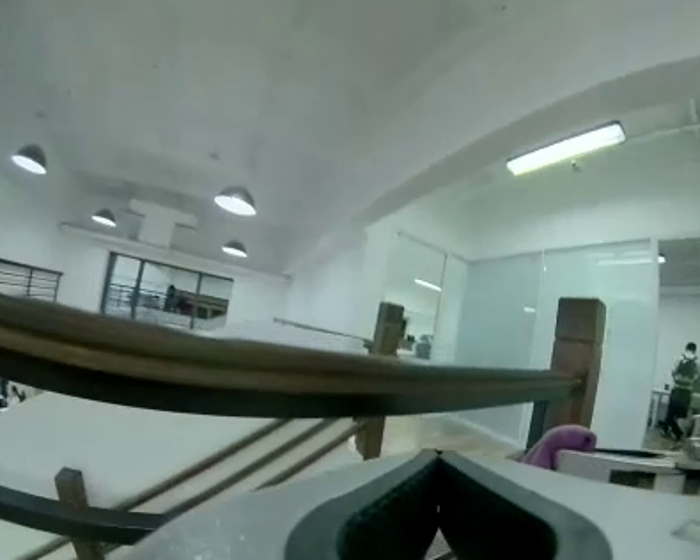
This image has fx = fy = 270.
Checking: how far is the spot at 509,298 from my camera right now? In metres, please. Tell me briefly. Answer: 2.91 m or so.
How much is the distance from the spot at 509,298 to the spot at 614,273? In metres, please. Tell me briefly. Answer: Somewhere around 1.30 m.
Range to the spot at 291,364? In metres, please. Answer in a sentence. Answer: It's roughly 0.27 m from the lens.
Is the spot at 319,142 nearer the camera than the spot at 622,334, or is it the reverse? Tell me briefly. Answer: The spot at 622,334, I think.
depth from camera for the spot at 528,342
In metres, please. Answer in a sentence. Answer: It's roughly 2.50 m from the lens.
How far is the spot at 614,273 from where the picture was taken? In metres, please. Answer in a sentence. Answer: The camera is 1.77 m from the spot at 614,273.
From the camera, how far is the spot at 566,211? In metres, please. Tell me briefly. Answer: 2.39 m, roughly.
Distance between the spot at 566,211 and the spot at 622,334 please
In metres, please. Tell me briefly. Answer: Around 1.55 m, point to point.
